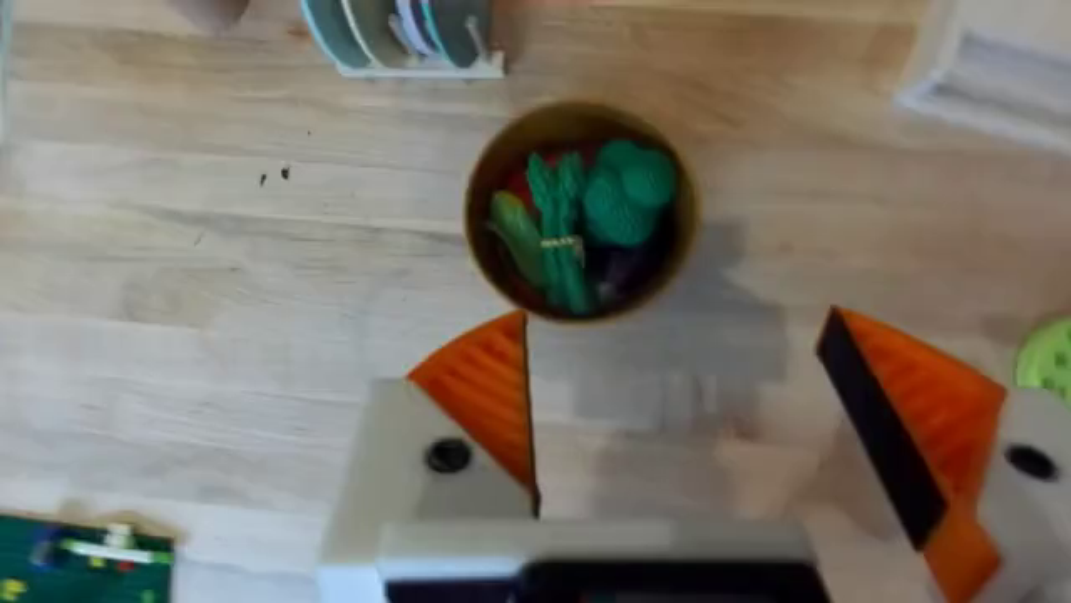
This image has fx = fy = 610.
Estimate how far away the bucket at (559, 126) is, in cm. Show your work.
Actual size ≈ 13.7 cm
Edges: (466, 212), (696, 212)
Size in the image = 696 − 466 = 230 px
Distance from the camera = focal length × actual size / size in the image = 610 × 13.7 / 230 = 36.3 cm
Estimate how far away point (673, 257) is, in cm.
37.2
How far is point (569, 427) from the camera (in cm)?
45.5
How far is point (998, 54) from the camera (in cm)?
39.2
